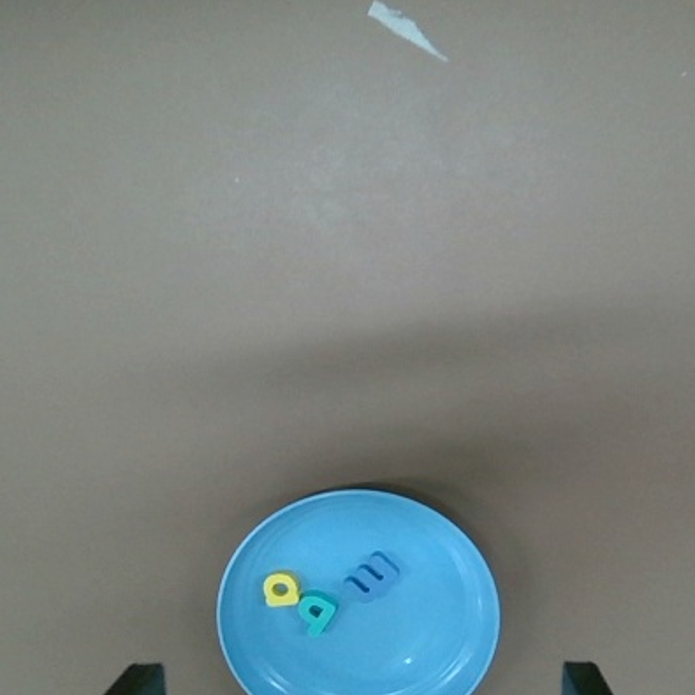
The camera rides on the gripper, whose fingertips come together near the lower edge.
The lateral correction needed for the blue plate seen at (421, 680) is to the right.
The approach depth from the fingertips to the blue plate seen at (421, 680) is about 32.7 cm.
